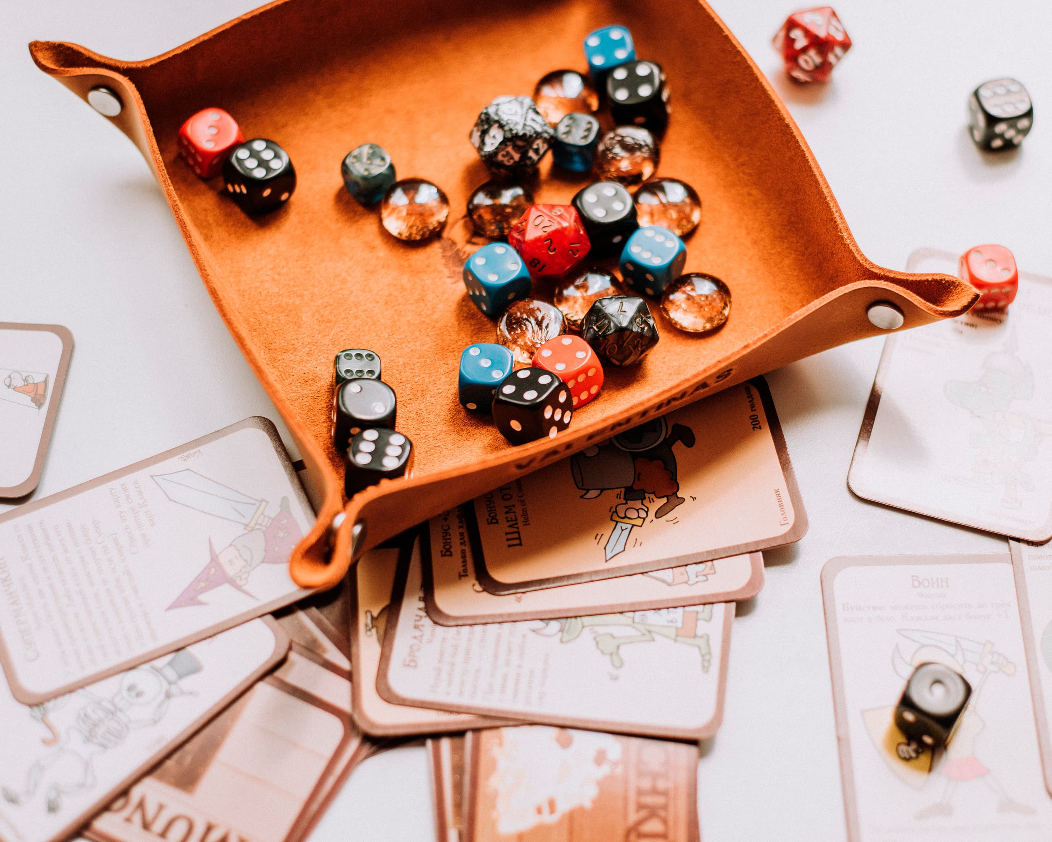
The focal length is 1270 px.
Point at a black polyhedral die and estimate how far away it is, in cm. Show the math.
Location: (932, 704)
Endpoints: (916, 743), (947, 666)
Size in pixels = √((947 - 916)² + (743 - 666)²) = 83 px
Physical size ≈ 2.0 cm
Depth = focal length · physical size / size in pixels = 1270 · 2.0 / 83 = 30.6 cm
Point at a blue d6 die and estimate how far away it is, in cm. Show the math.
Location: (495, 278)
Endpoints: (492, 315), (499, 243)
Size in pixels = √((499 - 492)² + (315 - 243)²) = 72 px
Physical size ≈ 1.9 cm
Depth = focal length · physical size / size in pixels = 1270 · 1.9 / 72 = 33.5 cm
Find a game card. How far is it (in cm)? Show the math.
Location: (563, 666)
Endpoints: (383, 654), (724, 679)
Size in pixels = √((724 - 383)² + (679 - 654)²) = 342 px
Physical size ≈ 8.8 cm
Depth = focal length · physical size / size in pixels = 1270 · 8.8 / 342 = 32.7 cm
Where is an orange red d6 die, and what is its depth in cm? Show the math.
Location: (572, 366)
Endpoints: (547, 341), (598, 394)
Size in pixels = √((598 - 547)² + (394 - 341)²) = 74 px
Physical size ≈ 1.9 cm
Depth = focal length · physical size / size in pixels = 1270 · 1.9 / 74 = 32.6 cm
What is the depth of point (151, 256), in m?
0.38
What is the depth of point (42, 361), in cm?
36.0
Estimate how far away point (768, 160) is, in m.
0.37
